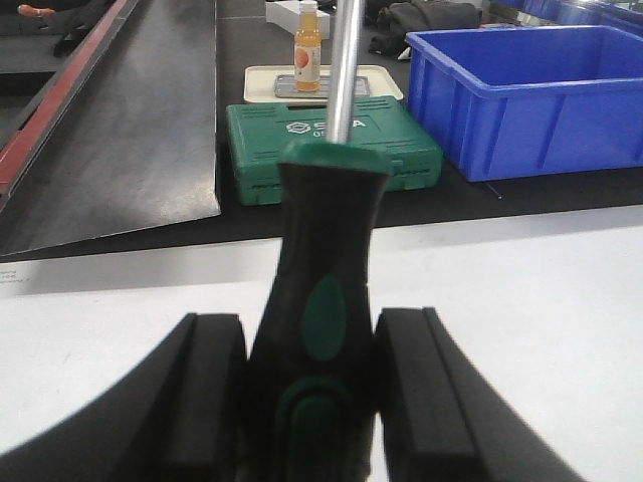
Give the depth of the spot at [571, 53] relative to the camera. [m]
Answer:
About 1.101 m.
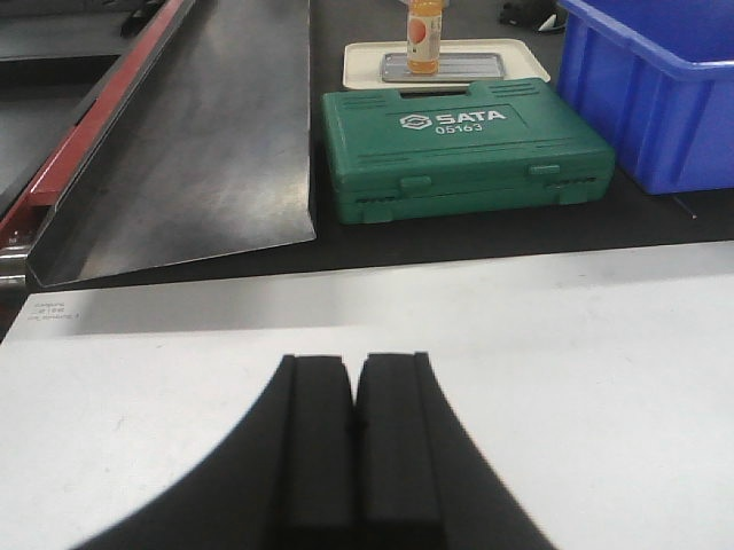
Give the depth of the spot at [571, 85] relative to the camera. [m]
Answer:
About 0.891 m.
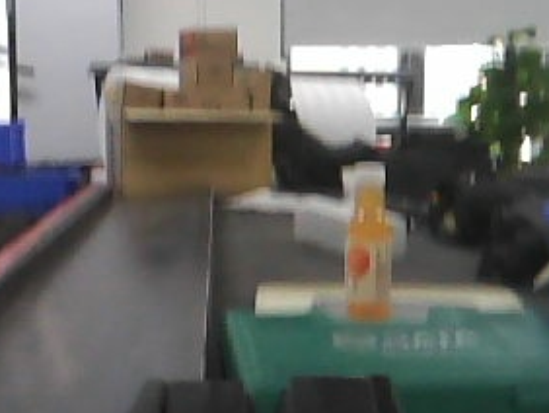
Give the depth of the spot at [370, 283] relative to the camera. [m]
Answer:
About 1.265 m.
